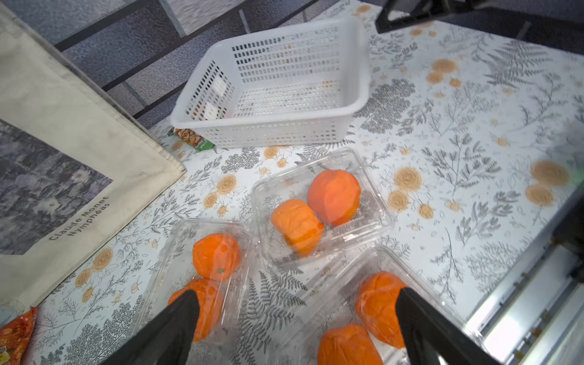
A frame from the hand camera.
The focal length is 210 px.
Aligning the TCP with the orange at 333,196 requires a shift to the right.
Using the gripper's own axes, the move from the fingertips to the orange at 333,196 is 5.0 cm to the right, 5.0 cm down and 16.8 cm forward.
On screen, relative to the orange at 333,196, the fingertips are lower.
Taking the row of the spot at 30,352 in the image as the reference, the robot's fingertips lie above it.
